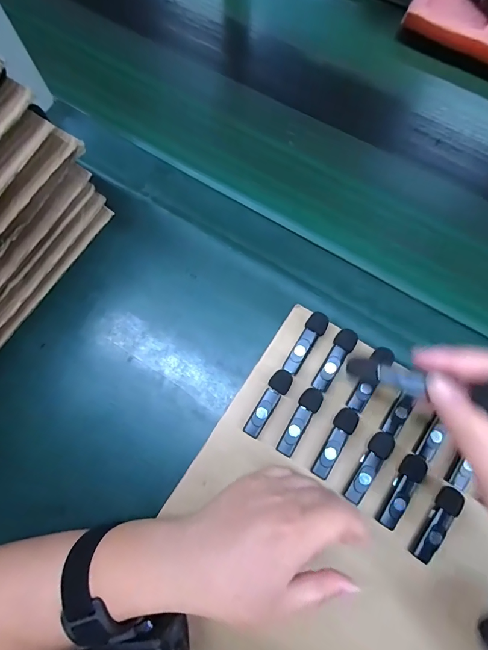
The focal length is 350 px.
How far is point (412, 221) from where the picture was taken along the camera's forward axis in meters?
0.418

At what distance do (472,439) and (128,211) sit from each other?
364 millimetres

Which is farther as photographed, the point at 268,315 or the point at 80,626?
the point at 268,315

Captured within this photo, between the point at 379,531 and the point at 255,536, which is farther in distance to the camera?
the point at 379,531

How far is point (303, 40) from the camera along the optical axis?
1.873 feet

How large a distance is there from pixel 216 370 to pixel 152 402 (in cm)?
6.9

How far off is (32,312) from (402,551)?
417 millimetres

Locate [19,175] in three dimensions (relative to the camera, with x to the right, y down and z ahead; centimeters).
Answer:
(-17.7, -11.8, 27.5)

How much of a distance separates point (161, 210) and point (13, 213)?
143 millimetres

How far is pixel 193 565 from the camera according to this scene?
22.7cm

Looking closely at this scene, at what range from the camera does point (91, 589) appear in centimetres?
22.7

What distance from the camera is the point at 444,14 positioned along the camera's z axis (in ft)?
1.444

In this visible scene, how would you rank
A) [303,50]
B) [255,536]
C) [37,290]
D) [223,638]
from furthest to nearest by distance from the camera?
[303,50], [37,290], [223,638], [255,536]

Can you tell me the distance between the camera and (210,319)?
357 mm

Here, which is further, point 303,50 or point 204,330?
point 303,50

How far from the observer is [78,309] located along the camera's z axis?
0.363 meters

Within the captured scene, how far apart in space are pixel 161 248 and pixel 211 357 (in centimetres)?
13.0

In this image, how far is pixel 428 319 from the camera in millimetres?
355

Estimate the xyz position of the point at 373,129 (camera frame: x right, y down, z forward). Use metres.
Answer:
(0.217, -0.328, 0.584)

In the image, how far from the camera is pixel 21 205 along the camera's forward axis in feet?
0.948

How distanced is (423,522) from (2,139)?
1.479ft

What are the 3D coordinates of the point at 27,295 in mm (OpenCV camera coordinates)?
(-216, -29, 349)

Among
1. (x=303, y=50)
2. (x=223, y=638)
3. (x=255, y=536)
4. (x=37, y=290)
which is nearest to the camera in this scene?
(x=255, y=536)
